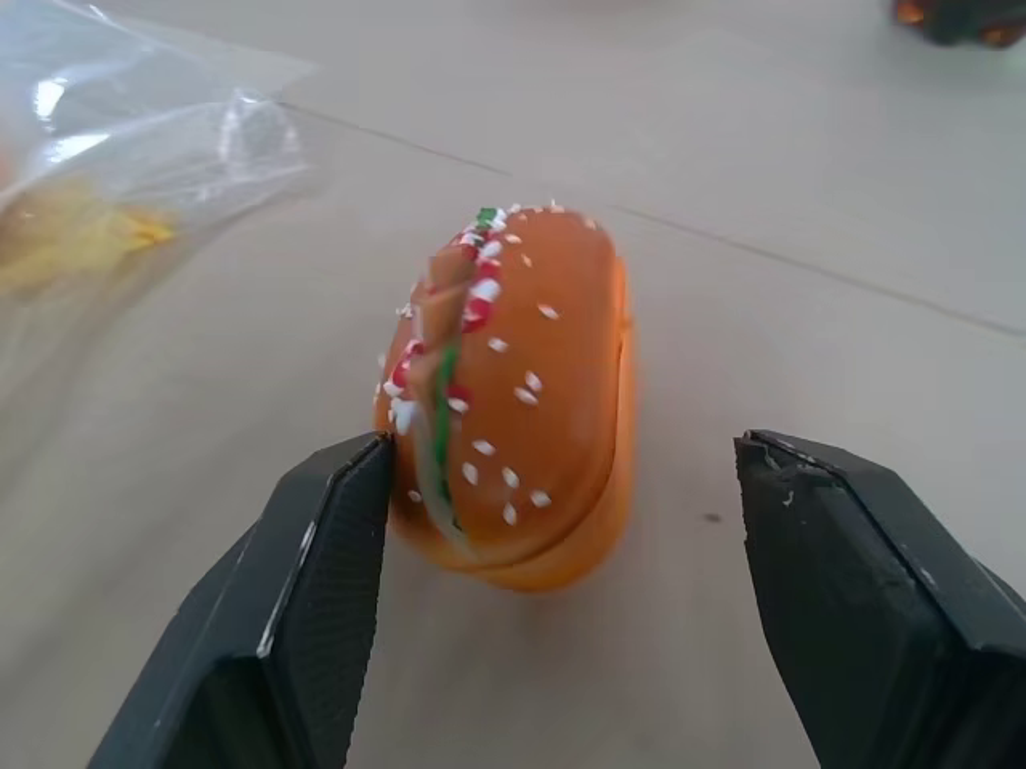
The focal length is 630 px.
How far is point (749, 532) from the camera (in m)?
0.093
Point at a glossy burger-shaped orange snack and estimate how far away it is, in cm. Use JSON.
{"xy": [521, 417], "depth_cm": 8.9}
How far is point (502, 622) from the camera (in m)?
0.101
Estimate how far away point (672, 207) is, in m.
0.197
